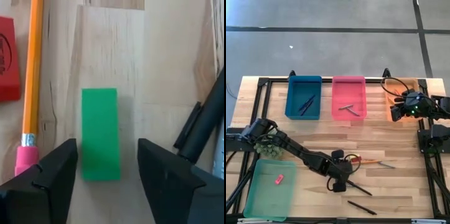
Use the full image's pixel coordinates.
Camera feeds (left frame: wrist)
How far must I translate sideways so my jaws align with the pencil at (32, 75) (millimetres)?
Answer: 42 to the left
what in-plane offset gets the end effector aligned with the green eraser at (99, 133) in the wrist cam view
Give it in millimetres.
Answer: 6 to the left / 13 up
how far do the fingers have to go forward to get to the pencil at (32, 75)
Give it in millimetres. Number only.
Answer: 12
